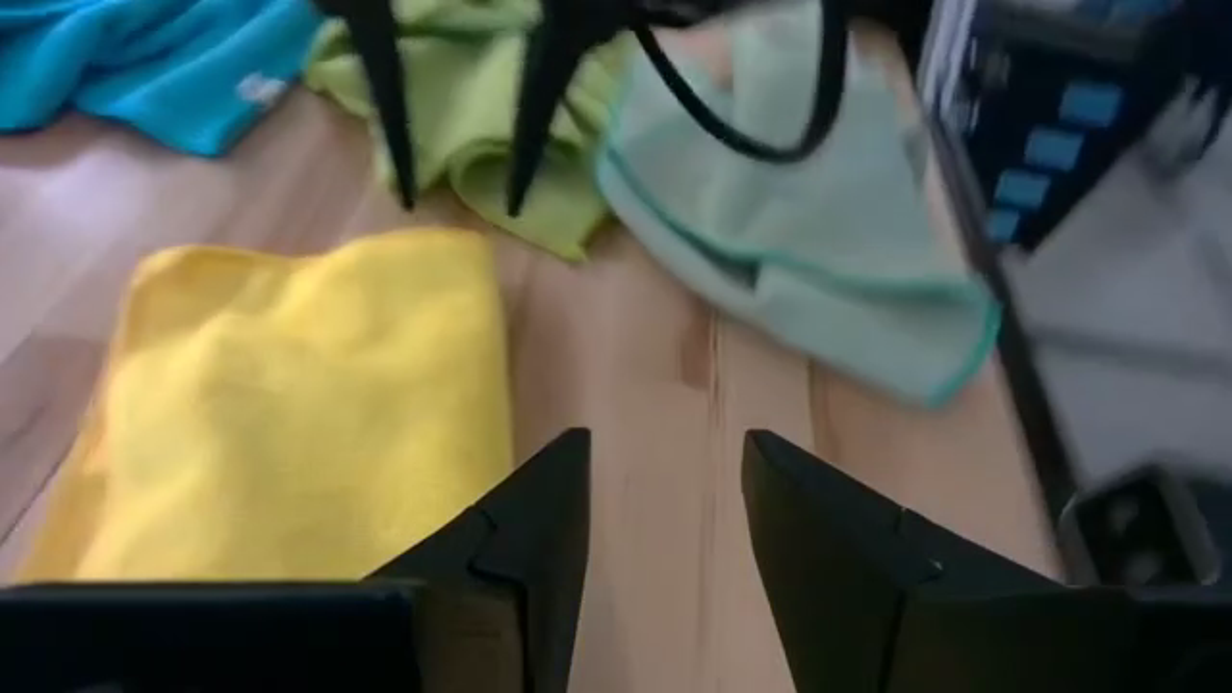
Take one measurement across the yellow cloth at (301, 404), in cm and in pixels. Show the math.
True size ~ 14.5 cm
Opposite edges: (94, 406), (508, 403)
Size in pixels = sqrt((508 - 94)**2 + (406 - 403)**2) = 414 px
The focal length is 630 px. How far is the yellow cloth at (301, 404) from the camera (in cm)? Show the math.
Distance = focal length * true size / size in pixels = 630 * 14.5 / 414 = 22.1 cm
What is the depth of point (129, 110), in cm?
29.7
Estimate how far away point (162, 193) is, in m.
0.285
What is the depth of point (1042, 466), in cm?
25.7
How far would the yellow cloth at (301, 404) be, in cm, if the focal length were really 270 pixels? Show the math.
Distance = focal length * true size / size in pixels = 270 * 14.5 / 414 = 9.5 cm
